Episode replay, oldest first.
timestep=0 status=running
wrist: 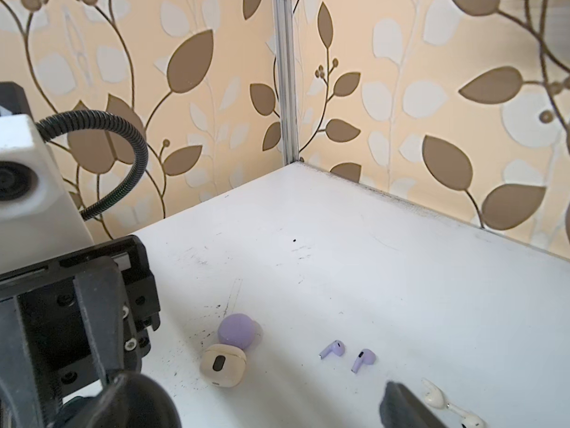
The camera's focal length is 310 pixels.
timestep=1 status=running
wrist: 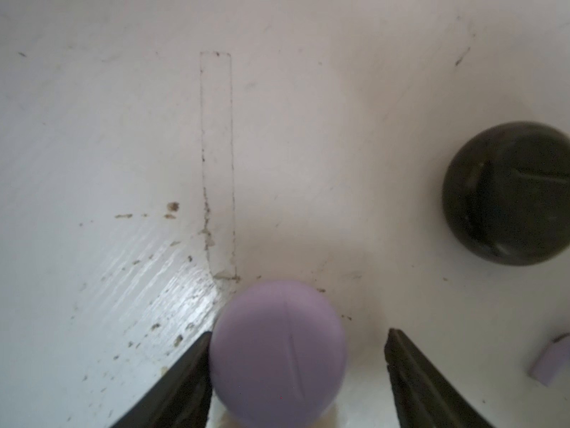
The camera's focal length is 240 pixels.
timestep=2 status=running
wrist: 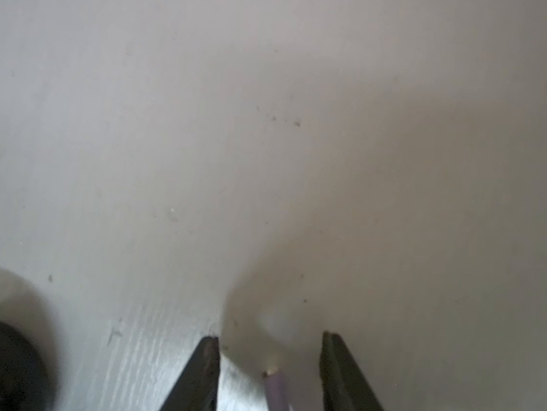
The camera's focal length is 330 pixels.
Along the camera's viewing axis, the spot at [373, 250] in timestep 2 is 3.9 inches out.
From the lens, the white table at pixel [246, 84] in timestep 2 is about 3.8 inches away.
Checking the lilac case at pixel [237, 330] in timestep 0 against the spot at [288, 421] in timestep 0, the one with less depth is the spot at [288, 421] in timestep 0.
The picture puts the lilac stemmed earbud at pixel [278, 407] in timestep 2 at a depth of 4.2 inches.
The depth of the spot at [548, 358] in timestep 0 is 14.8 inches.
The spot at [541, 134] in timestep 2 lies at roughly 3.5 inches from the camera.
